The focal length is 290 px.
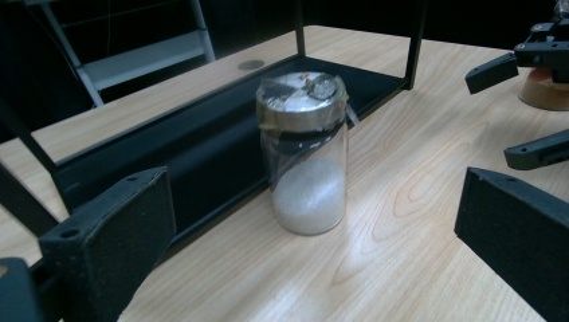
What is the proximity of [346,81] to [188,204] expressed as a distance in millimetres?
296

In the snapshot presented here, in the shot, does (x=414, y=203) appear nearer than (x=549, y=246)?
No

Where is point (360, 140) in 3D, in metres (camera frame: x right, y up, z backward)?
(0.090, 0.026, -0.345)

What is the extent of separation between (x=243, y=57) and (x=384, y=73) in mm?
310

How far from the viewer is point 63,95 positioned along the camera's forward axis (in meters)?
1.747

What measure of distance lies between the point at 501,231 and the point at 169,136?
1.177ft

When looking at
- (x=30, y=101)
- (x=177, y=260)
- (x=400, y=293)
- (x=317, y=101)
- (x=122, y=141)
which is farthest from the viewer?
(x=30, y=101)

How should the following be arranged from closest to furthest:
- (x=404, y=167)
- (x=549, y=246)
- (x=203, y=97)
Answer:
1. (x=549, y=246)
2. (x=404, y=167)
3. (x=203, y=97)

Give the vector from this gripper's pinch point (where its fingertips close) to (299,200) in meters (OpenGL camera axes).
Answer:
(0.002, -0.021, -0.101)

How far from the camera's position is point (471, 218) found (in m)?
0.088

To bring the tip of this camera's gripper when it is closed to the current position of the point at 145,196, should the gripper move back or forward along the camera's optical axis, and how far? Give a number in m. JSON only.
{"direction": "back", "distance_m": 0.036}

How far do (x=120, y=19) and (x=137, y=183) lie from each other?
181.1 cm

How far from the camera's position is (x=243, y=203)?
10.93 inches

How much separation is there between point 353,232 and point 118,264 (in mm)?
204

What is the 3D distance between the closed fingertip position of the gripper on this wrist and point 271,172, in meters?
0.102

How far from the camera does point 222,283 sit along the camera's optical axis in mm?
220

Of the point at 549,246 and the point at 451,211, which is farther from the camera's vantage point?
the point at 451,211

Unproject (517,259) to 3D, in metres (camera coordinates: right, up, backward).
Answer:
(0.060, -0.025, -0.074)

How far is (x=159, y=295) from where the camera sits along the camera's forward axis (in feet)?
0.711

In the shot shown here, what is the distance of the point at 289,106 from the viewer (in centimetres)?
17.0

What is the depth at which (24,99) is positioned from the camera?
167.3cm

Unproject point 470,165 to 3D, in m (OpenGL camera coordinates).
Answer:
(0.187, -0.004, -0.291)

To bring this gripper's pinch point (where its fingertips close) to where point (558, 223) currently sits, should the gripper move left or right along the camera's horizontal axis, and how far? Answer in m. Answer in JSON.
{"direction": "right", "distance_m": 0.050}

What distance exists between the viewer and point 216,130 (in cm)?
36.6

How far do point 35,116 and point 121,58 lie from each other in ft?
2.352

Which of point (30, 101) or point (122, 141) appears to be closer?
point (122, 141)

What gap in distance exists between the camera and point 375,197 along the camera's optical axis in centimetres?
27.1
